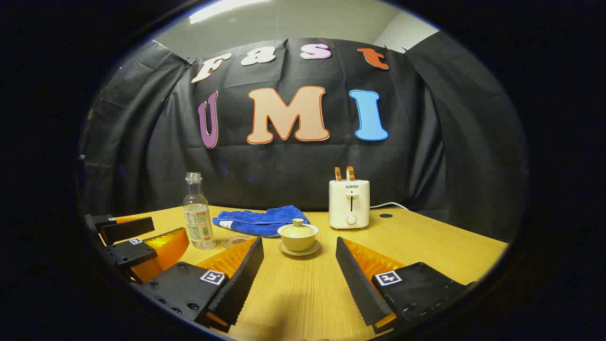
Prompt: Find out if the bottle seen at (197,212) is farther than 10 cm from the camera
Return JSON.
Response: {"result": true}

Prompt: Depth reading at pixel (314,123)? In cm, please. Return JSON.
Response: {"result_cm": 65.5}

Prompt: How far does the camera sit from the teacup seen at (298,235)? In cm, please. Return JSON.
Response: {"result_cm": 29.1}

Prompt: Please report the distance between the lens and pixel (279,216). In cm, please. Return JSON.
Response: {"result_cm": 49.8}

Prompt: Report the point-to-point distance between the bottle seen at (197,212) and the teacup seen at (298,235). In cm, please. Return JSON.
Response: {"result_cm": 23.4}

